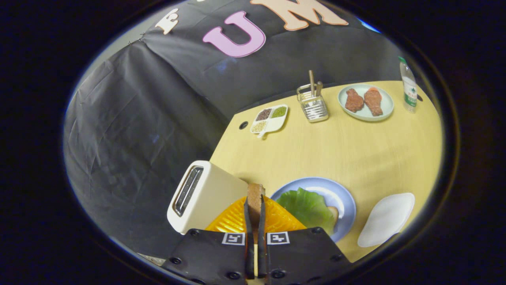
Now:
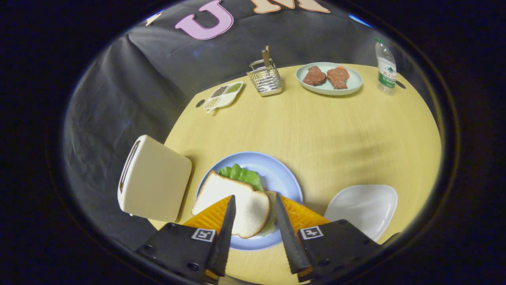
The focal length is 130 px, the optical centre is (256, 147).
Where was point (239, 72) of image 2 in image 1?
[277, 92]
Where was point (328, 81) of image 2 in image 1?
[366, 106]
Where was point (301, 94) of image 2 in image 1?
[345, 120]
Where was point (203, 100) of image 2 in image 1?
[246, 122]
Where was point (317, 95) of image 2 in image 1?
[359, 121]
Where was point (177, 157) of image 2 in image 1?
[238, 182]
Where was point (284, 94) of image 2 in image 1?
[330, 120]
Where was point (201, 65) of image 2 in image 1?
[239, 86]
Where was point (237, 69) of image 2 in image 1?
[275, 89]
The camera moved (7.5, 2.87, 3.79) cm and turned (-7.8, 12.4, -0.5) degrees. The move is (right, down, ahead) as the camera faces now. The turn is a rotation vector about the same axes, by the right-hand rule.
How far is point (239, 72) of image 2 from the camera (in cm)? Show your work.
In image 1: (277, 92)
Lens distortion: too large to triangulate
Depth ≈ 57.5 cm
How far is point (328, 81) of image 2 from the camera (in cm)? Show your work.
In image 1: (366, 106)
Lens distortion: too large to triangulate
Depth ≈ 29.4 cm
